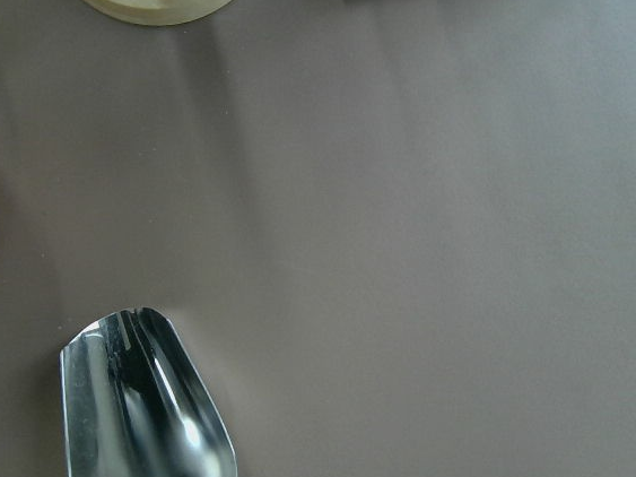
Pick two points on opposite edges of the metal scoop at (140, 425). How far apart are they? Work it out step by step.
Real size ~ 9.2 cm
Opposite edges: (66, 430), (220, 421)
Size in the image = sqrt((220 - 66)**2 + (430 - 421)**2) = 154 px
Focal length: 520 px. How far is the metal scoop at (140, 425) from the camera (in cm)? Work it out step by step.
Distance = focal length * real size / size in the image = 520 * 9.2 / 154 = 31.1 cm
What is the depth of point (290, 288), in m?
0.334
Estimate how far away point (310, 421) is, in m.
0.338
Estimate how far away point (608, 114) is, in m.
0.329
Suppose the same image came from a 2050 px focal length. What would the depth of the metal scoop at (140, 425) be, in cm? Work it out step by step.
Distance = focal length * real size / size in the image = 2050 * 9.2 / 154 = 122.5 cm
